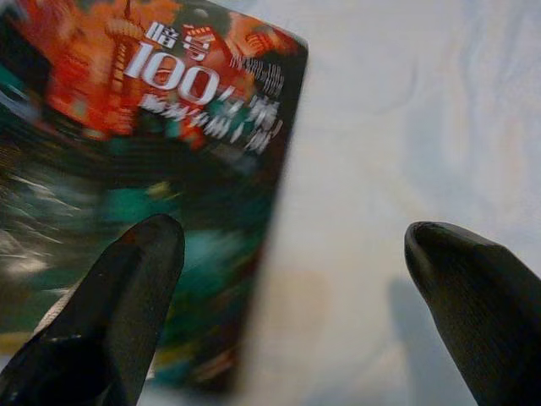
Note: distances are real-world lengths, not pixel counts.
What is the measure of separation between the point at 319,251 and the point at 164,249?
0.226ft

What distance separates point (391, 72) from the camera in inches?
7.33

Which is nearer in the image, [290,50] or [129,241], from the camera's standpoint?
[129,241]

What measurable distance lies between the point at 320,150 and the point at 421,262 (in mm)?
79

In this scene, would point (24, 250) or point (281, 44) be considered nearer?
point (24, 250)

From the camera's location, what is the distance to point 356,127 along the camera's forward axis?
0.539 feet

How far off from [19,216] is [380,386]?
13.3cm

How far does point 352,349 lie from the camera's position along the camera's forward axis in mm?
117

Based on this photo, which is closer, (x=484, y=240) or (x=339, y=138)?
(x=484, y=240)

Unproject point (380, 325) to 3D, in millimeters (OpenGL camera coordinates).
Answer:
(39, -43, -120)

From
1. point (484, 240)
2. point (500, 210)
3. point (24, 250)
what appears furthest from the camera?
point (500, 210)

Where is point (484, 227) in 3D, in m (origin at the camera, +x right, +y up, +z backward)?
(0.091, -0.011, -0.146)

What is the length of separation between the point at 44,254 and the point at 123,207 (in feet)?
0.09

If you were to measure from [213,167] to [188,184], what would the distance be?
0.01 metres

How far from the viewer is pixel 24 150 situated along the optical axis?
13.0cm

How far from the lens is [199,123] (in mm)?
151

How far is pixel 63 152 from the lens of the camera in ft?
0.43

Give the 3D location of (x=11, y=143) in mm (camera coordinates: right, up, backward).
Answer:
(-98, 23, -129)

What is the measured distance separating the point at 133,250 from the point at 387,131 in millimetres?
134

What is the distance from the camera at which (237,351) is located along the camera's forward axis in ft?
0.37

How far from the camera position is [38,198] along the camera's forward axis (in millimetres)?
121

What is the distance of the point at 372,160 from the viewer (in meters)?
0.16

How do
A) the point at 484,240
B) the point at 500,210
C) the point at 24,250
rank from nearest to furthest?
the point at 484,240 < the point at 24,250 < the point at 500,210
